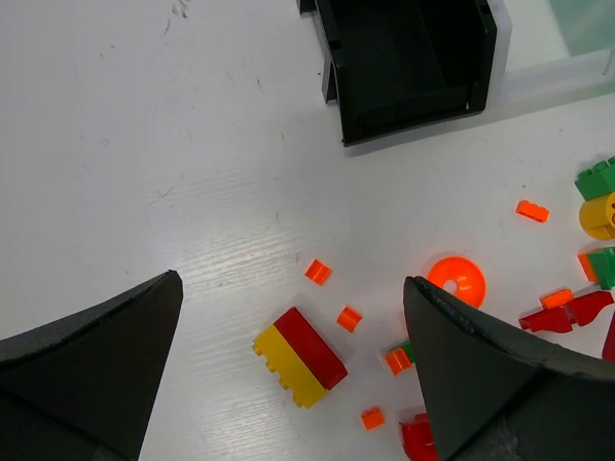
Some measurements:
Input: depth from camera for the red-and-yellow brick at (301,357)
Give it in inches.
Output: 12 inches
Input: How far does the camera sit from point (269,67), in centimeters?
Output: 36 centimeters
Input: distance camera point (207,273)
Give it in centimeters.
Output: 33 centimeters
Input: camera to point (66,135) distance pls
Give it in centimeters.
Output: 35 centimeters
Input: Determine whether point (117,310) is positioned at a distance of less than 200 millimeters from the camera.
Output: yes
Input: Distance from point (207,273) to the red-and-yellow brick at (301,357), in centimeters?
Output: 11 centimeters
